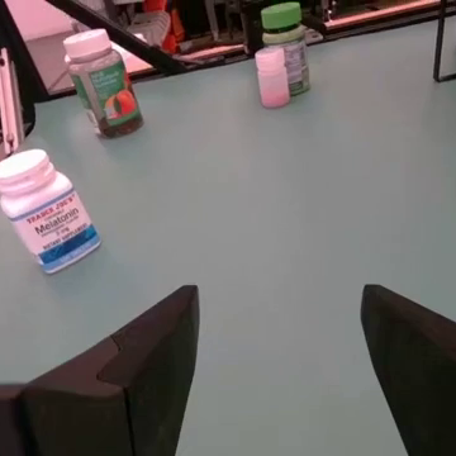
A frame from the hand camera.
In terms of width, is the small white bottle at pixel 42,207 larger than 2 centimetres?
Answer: Yes
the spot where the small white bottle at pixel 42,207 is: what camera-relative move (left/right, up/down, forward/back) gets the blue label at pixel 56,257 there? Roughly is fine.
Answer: 0 centimetres to the left, then 4 centimetres up, then 2 centimetres back
